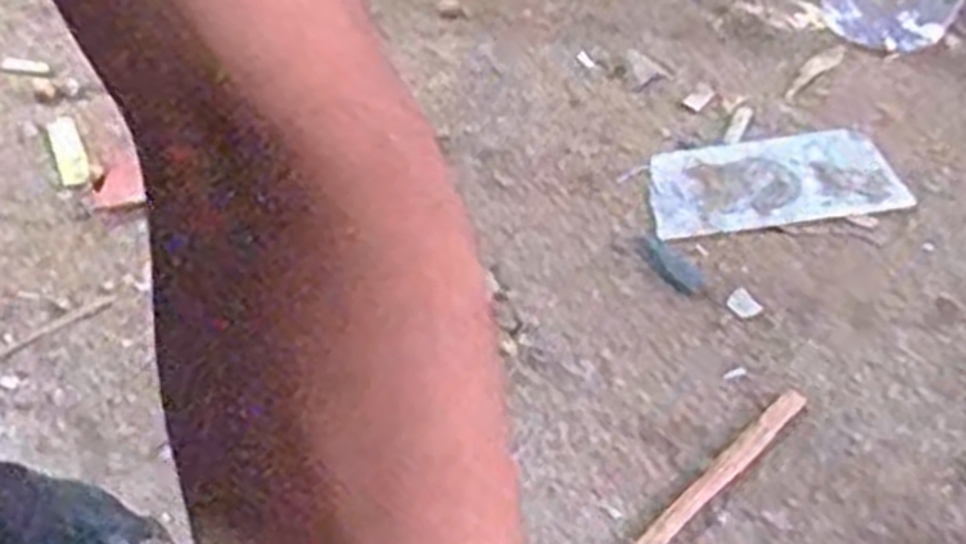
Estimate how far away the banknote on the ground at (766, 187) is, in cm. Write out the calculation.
Opposite edges: (648, 201), (890, 167)
True size ≈ 13.2 cm
Apparent size = √((890 − 648)² + (201 − 167)²) = 244 px
Focal length ≈ 1160 px
Depth = focal length × true size / apparent size = 1160 × 13.2 / 244 = 62.8 cm
